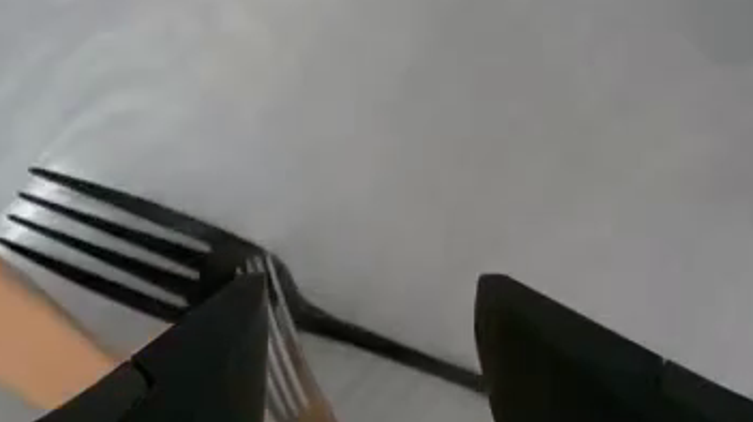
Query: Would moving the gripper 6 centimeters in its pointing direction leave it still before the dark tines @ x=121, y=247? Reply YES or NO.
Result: YES
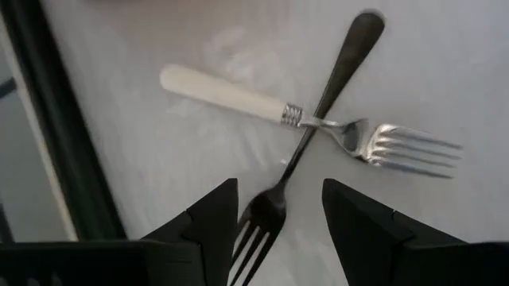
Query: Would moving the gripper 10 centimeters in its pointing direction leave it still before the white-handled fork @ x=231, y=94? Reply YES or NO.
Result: NO
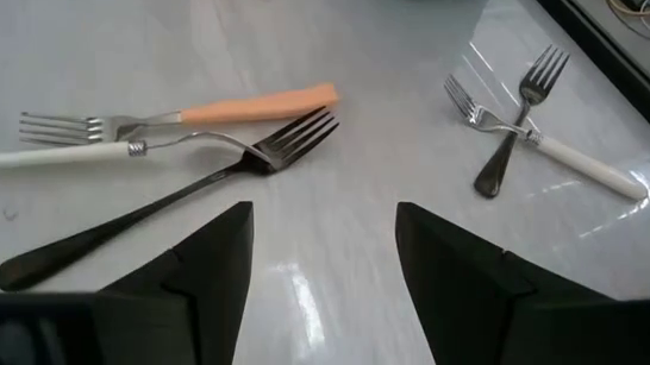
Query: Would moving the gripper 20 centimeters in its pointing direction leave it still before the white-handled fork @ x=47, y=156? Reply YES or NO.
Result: NO
